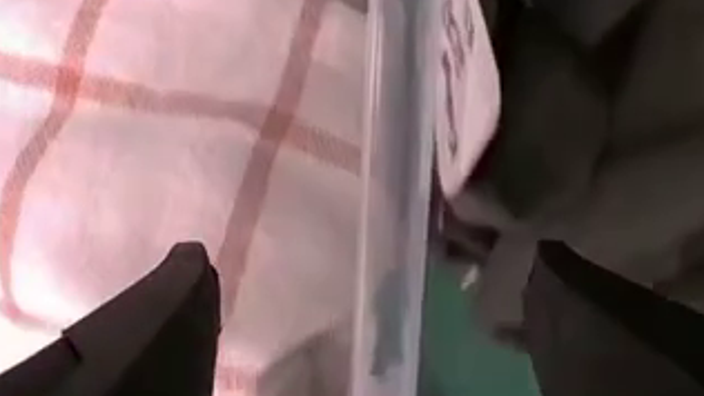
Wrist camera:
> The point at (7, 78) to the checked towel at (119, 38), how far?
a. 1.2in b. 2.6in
a. 1.2in
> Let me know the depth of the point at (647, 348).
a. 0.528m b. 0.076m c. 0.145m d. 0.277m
b. 0.076m
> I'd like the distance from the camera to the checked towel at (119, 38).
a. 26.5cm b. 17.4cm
b. 17.4cm
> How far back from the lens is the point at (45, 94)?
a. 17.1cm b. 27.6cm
a. 17.1cm
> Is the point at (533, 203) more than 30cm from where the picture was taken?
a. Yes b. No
b. No
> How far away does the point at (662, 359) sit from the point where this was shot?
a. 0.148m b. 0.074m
b. 0.074m
